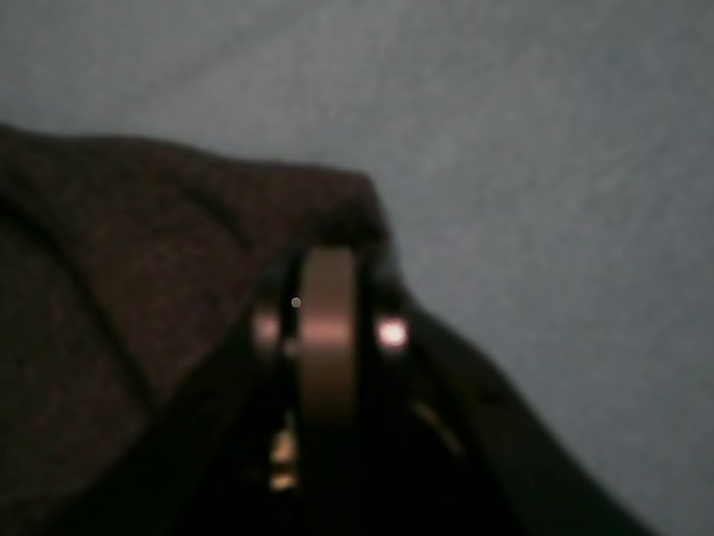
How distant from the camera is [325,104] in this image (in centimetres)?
20.3

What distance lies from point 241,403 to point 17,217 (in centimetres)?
15.5

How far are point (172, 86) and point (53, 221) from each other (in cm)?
6.1

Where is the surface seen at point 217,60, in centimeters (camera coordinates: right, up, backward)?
(-4.5, 6.7, -22.2)

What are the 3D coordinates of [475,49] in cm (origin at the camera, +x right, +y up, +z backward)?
(3.3, 5.9, -18.9)

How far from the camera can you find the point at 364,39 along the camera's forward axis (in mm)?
203

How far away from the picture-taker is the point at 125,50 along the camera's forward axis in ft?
0.785

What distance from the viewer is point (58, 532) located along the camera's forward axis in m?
0.061

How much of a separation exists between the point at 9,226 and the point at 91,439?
75 millimetres

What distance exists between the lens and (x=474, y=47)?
0.621 feet

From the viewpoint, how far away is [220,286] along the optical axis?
0.580 ft

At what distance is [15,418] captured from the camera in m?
0.192

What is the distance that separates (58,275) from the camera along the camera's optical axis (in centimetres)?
19.7

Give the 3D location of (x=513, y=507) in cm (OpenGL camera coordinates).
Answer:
(1.6, -2.5, -6.7)

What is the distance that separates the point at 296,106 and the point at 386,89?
2.8 cm

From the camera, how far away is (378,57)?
200 millimetres
